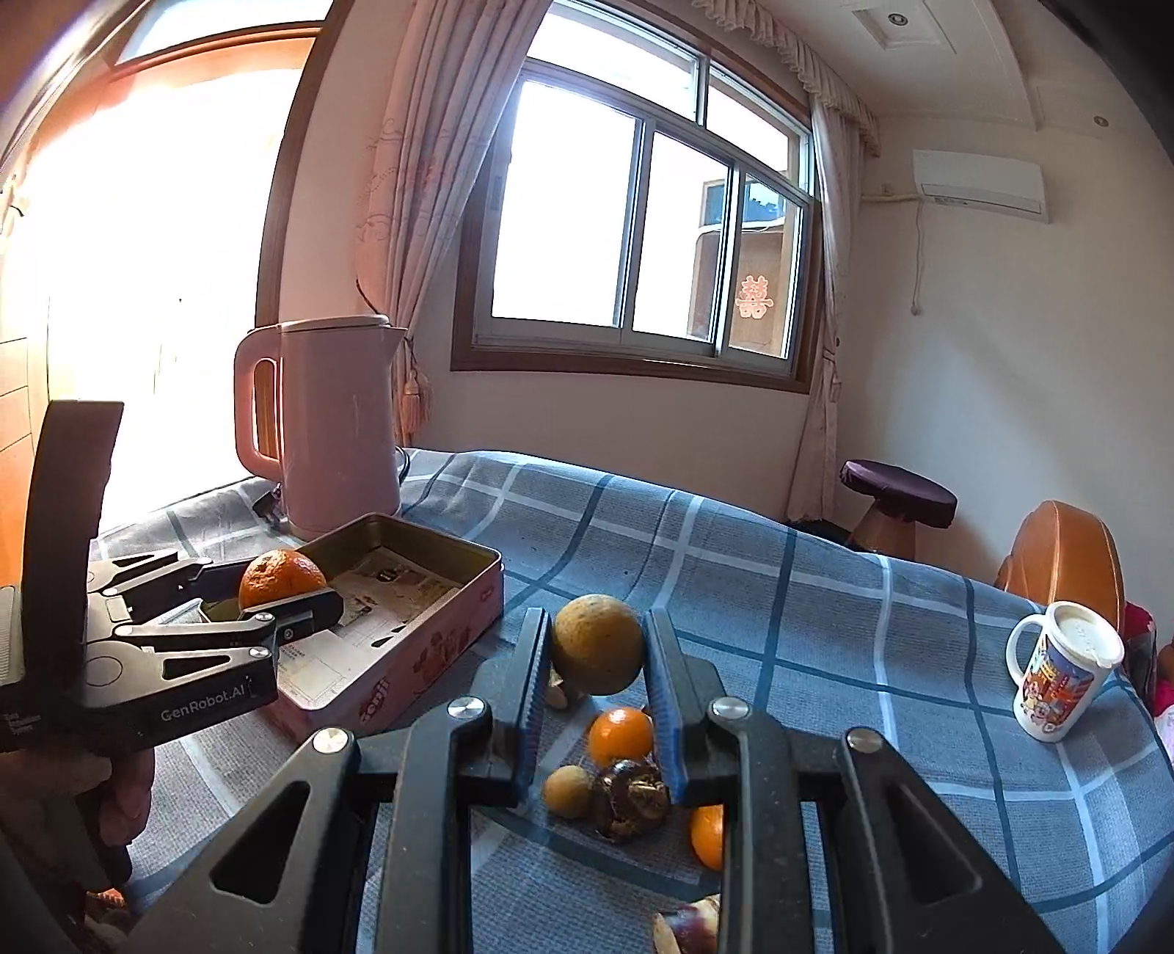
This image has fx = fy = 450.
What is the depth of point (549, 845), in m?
0.173
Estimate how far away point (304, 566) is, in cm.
17.8
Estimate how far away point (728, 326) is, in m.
1.785
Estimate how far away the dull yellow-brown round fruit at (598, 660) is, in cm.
11.4
